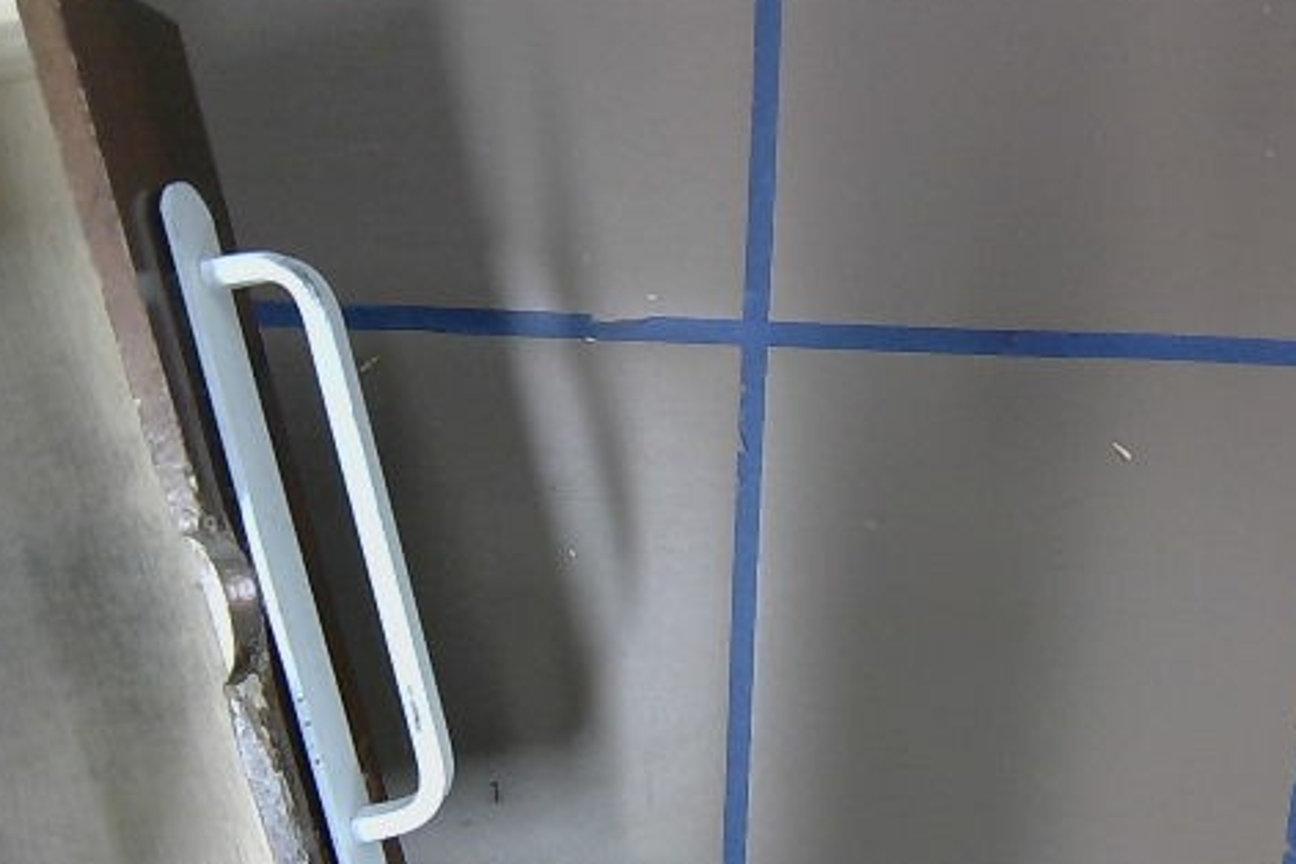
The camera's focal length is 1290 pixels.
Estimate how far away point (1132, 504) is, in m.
0.512
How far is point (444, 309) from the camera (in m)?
0.491
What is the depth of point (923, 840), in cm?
54.4
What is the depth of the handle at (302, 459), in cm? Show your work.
Real size: about 17.4 cm
Edges: (248, 253), (401, 833)
Size in pixels = sqrt((401 - 248)^2 + (833 - 253)^2) = 600 px
Distance = focal length * real size / size in pixels = 1290 * 17.4 / 600 = 37.4 cm
